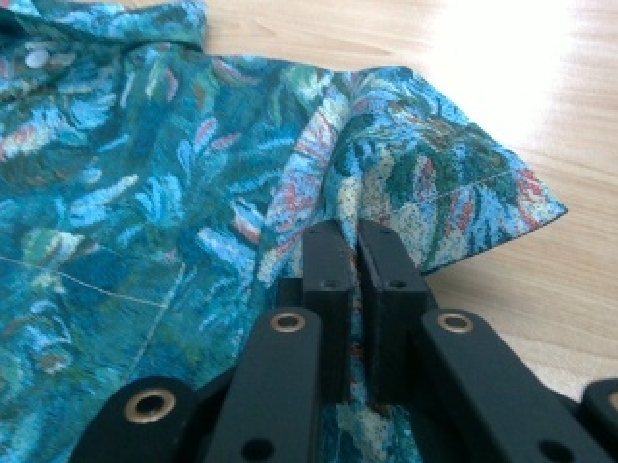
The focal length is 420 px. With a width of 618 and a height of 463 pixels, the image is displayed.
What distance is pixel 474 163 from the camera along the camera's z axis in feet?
0.375

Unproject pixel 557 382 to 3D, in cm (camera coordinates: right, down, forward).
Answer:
(7.8, 4.8, 13.1)

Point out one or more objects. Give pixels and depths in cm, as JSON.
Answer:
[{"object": "sleeve", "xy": [443, 193], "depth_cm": 11.4}, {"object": "shirt", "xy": [192, 193], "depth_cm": 17.4}]

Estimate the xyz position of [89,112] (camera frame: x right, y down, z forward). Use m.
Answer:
(-0.110, -0.060, 0.209)

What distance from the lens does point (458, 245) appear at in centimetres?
11.4

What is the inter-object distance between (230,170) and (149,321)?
0.226 ft

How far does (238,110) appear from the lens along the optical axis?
0.634ft

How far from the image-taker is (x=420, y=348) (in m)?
0.071

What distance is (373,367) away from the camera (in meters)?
0.078

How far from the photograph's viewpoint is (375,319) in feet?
0.251

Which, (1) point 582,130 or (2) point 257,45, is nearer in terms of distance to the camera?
(1) point 582,130

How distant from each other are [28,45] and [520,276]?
0.277m

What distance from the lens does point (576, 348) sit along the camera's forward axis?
0.450ft

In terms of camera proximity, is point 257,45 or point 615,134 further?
point 257,45

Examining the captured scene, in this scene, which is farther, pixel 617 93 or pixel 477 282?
pixel 617 93

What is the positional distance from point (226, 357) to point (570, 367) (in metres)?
0.110

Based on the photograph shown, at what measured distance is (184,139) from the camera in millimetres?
189

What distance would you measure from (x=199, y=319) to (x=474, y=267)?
10.1 cm
